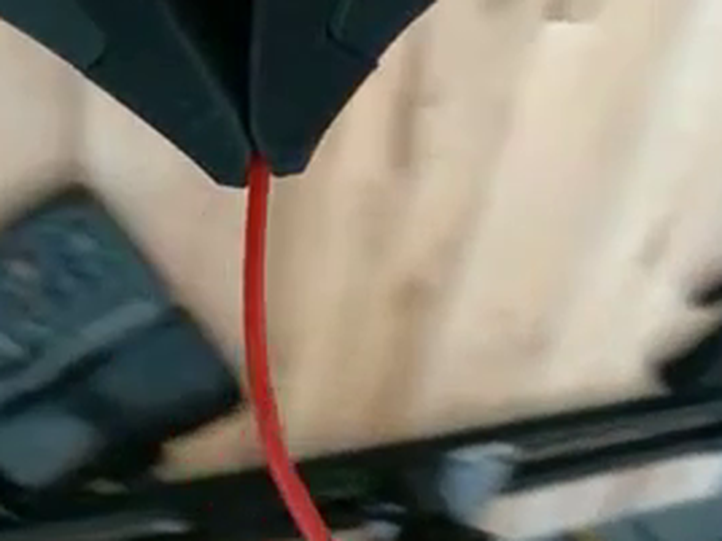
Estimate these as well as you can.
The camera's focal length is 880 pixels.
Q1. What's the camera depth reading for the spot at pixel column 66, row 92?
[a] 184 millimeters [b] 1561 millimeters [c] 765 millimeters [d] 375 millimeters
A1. [d] 375 millimeters

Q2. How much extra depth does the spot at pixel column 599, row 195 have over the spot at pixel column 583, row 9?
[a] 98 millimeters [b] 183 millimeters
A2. [a] 98 millimeters

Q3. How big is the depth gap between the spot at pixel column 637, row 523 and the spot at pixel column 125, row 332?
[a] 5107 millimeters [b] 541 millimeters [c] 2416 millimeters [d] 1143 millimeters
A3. [c] 2416 millimeters

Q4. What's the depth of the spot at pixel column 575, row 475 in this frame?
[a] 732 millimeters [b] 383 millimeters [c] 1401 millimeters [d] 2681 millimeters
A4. [a] 732 millimeters

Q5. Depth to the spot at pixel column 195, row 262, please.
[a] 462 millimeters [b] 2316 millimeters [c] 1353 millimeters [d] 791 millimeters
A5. [a] 462 millimeters

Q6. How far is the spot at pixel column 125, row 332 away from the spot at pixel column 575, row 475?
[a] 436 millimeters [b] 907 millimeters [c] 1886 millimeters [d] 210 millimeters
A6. [a] 436 millimeters

